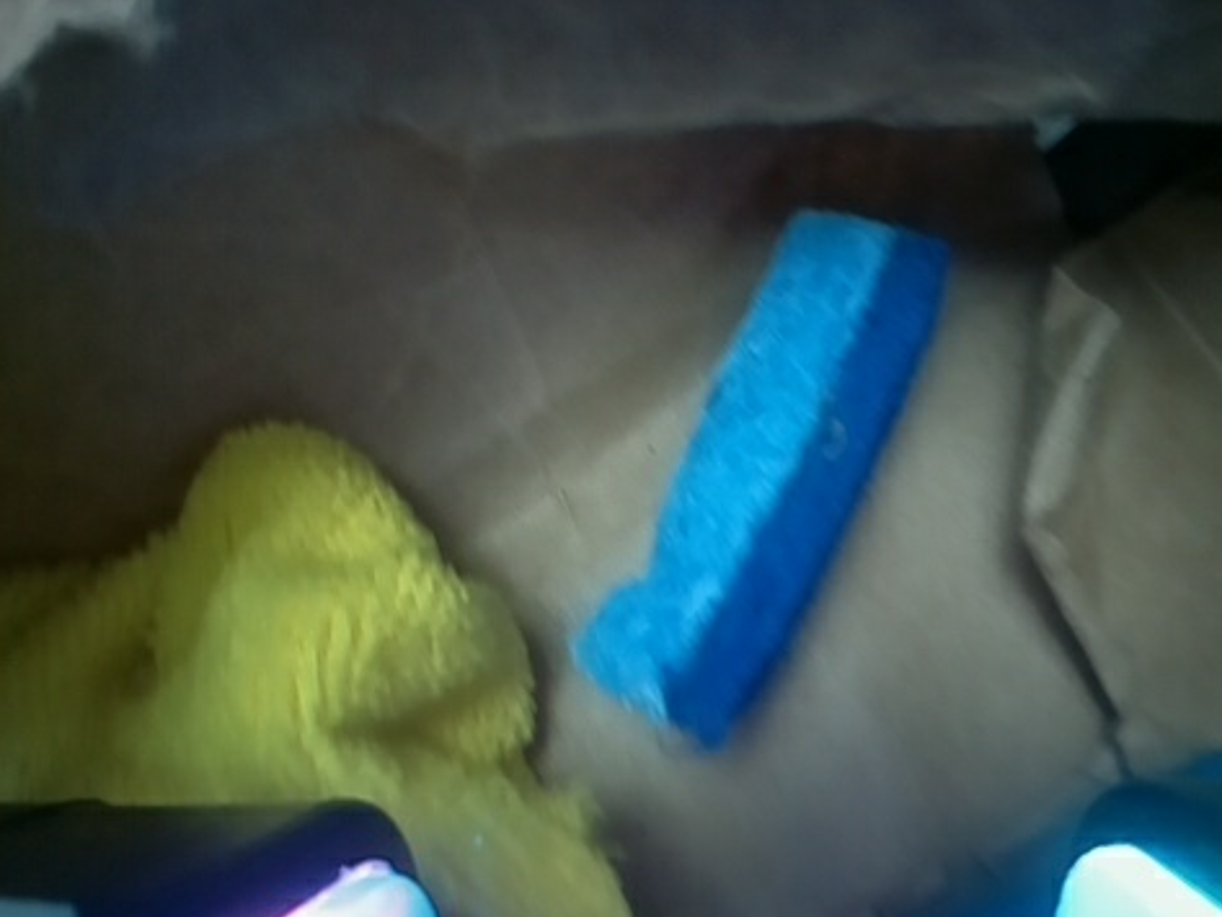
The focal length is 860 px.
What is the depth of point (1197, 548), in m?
0.121
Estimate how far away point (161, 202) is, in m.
0.073
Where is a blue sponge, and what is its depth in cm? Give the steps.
Pixel: (776, 471)
Edges: (697, 431), (854, 510)
Span in pixels = sqrt((854 - 697)^2 + (510 - 431)^2) = 176 px
True span ≈ 2.1 cm
Distance from the camera = focal length * true span / span in pixels = 860 * 2.1 / 176 = 10.3 cm
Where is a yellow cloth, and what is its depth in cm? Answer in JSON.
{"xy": [272, 649], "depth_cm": 7.9}
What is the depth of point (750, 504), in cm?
9.5
